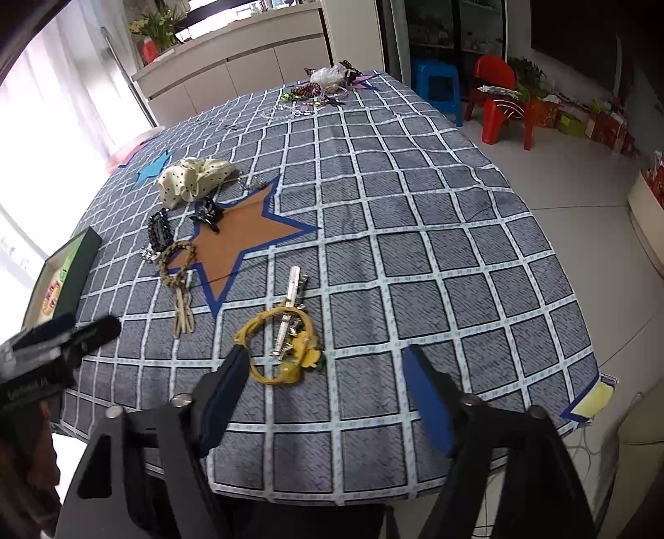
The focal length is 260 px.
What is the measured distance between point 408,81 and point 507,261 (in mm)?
1506

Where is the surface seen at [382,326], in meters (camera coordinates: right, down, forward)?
(0.035, 0.027, 0.153)

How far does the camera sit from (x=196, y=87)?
41.47 inches

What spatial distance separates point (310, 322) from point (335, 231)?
7.9cm

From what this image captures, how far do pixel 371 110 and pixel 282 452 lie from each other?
16.81 inches

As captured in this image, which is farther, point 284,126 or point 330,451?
point 284,126

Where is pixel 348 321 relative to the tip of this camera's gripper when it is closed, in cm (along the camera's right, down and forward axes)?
(1.4, -1.2, 2.9)

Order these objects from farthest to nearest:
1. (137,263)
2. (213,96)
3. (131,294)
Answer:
(213,96) > (137,263) > (131,294)

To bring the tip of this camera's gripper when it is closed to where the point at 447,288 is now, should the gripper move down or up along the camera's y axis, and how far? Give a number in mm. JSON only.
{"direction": "up", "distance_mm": 33}

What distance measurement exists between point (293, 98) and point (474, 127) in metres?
1.56

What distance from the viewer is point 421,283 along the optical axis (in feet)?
0.53

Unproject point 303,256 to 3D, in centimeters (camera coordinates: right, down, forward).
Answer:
(-1.6, -2.0, 19.1)

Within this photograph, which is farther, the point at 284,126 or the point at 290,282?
the point at 284,126

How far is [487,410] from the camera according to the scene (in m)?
0.06

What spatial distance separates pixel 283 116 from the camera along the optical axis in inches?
14.11

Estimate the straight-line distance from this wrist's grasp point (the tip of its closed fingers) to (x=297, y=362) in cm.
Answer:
2.4

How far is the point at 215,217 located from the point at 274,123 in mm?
230

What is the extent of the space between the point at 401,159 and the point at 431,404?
247mm

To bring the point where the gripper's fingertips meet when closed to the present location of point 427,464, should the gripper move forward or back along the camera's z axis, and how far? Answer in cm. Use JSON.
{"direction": "back", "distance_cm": 2.5}

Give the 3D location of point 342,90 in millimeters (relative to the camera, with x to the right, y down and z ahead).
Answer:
(34, -383, 399)

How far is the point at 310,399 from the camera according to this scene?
5.43 inches

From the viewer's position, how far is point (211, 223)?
227 millimetres

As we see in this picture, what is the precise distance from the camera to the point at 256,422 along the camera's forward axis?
5.29 inches

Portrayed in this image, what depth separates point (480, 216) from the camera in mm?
185

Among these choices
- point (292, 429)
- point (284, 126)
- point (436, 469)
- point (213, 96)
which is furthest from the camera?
point (213, 96)

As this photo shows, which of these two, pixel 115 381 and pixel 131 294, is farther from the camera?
pixel 131 294

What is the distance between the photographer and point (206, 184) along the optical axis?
0.25 m
